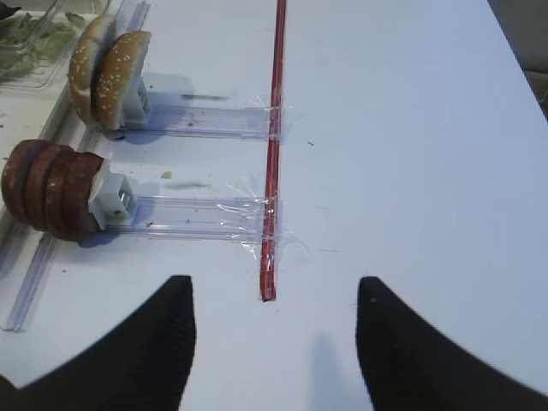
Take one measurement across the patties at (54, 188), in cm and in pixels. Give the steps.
True span ≈ 6.3 cm
Edge pixels: (43, 231), (67, 146)
Apparent span = sqrt((67 - 43)^2 + (231 - 146)^2) = 88 px
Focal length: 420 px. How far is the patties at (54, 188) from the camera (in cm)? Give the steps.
Distance = focal length * true span / apparent span = 420 * 6.3 / 88 = 30.1 cm
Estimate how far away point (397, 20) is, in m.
0.511
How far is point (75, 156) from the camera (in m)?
0.298
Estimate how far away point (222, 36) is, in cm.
48.0
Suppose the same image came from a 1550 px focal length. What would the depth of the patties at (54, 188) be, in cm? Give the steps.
Distance = focal length * true span / apparent span = 1550 * 6.3 / 88 = 111.0 cm
